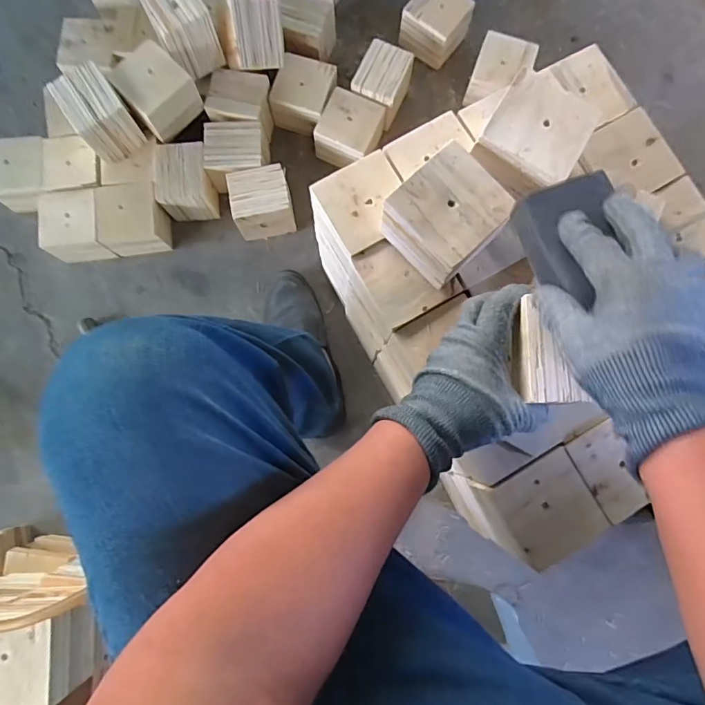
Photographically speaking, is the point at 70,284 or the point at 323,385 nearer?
the point at 323,385

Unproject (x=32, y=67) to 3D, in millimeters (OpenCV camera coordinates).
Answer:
(-616, -548, 917)

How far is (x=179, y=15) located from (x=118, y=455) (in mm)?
722

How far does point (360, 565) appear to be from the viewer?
0.993ft

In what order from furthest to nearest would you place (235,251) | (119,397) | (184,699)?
1. (235,251)
2. (119,397)
3. (184,699)

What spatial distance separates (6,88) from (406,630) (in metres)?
1.15

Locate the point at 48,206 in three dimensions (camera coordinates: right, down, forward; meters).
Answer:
(-0.504, -0.243, 0.792)

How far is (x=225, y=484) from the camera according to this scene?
30.3cm

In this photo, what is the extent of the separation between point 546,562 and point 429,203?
364 mm

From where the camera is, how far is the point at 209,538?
11.40 inches

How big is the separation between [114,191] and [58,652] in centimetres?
64.6

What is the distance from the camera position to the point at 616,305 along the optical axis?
0.31 meters

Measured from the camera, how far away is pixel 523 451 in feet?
1.54

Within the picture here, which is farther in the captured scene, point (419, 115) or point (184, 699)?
point (419, 115)

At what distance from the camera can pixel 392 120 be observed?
863 mm

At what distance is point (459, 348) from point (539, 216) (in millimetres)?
122

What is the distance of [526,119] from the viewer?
0.45 m

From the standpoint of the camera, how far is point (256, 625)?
239mm

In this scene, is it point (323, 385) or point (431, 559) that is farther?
point (431, 559)

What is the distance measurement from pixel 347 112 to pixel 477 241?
0.47 metres

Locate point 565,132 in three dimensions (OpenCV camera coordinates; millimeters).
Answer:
(204, -211, 457)

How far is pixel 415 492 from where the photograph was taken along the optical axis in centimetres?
34.8

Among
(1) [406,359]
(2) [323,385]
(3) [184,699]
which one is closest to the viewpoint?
(3) [184,699]
